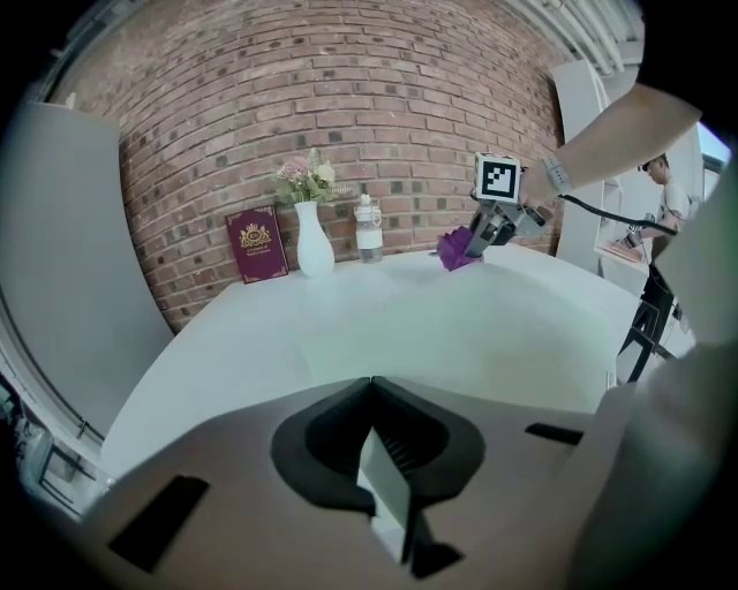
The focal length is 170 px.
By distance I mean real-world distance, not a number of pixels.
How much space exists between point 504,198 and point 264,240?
58.8 cm

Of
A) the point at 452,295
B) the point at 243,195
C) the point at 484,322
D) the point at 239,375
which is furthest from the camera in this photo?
the point at 243,195

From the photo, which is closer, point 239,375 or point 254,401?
point 254,401

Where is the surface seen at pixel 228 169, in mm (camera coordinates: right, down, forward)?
(-438, -381, 389)

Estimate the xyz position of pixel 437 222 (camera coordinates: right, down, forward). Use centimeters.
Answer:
(26.7, -26.7, 62.7)

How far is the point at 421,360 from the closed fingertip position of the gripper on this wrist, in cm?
11.5

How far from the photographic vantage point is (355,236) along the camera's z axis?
0.584 meters

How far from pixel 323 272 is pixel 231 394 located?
36.9 cm

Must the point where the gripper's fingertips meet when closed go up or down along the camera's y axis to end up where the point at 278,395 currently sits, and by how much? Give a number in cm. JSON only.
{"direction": "down", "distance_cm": 6.8}

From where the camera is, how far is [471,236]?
0.316 meters

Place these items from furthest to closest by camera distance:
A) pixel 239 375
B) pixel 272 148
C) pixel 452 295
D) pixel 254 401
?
pixel 272 148 > pixel 452 295 > pixel 239 375 > pixel 254 401

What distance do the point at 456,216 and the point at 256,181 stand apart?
0.728 m

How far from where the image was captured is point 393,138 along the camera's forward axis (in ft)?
1.519

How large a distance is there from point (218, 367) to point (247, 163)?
0.566 m

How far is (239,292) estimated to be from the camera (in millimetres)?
462

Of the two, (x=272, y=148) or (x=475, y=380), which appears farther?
(x=272, y=148)

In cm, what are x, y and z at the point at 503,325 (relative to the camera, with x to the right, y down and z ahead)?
(21.4, 5.4, 23.5)

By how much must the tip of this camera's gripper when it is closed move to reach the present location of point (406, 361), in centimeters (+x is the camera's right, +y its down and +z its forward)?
(3.9, 3.4, 9.6)

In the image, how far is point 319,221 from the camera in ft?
1.760

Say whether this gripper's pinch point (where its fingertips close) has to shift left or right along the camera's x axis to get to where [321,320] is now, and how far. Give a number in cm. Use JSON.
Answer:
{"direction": "left", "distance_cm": 9.3}

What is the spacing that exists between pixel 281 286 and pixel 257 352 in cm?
25.8

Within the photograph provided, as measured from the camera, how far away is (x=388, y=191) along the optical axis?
54.2 cm

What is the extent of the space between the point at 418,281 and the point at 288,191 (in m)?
0.401

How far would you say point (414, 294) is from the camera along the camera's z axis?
1.165 feet

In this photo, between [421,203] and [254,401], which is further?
[421,203]

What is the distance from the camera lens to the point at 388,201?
1.820 feet

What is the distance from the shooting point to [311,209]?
41.5 centimetres
